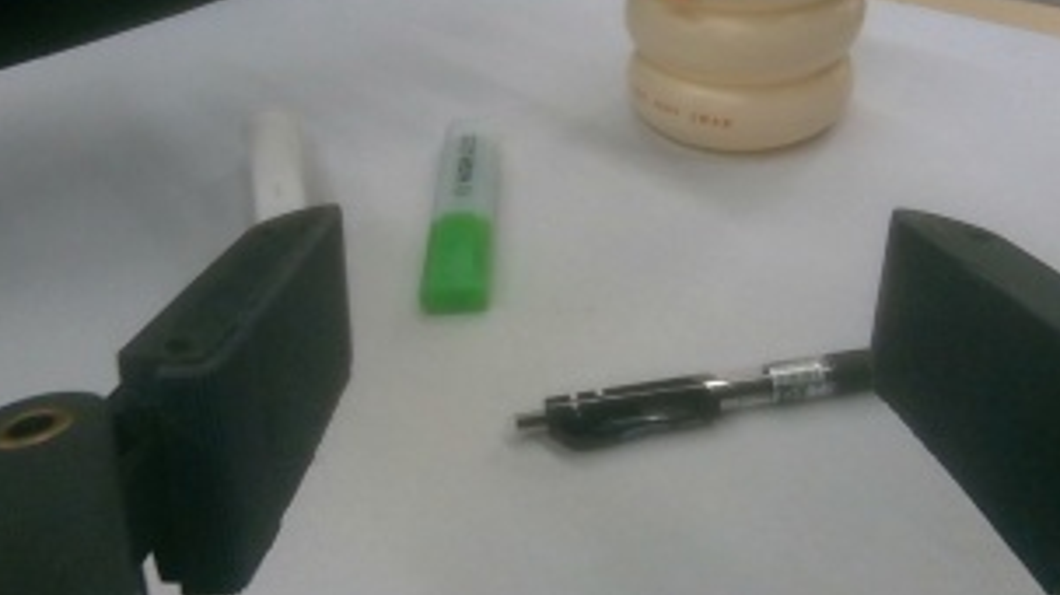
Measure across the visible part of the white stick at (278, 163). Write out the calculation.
True span ≈ 2.3 cm
Edge pixels: (250, 168), (306, 160)
Span in pixels = √((306 - 250)² + (168 - 160)²) = 57 px
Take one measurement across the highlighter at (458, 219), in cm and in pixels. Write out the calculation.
True span ≈ 2.4 cm
Edge pixels: (433, 217), (496, 222)
Span in pixels = √((496 - 433)² + (222 - 217)²) = 63 px
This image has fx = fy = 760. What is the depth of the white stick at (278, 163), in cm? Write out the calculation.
Distance = focal length · true span / span in pixels = 760 · 2.3 / 57 = 30.7 cm
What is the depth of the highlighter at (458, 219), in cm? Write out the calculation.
Distance = focal length · true span / span in pixels = 760 · 2.4 / 63 = 29.0 cm
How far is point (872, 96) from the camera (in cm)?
36.8
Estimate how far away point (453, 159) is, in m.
0.33
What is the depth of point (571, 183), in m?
0.33
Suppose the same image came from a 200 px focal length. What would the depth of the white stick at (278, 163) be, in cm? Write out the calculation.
Distance = focal length · true span / span in pixels = 200 · 2.3 / 57 = 8.1 cm
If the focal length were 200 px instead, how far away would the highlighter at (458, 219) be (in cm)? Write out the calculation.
Distance = focal length · true span / span in pixels = 200 · 2.4 / 63 = 7.6 cm
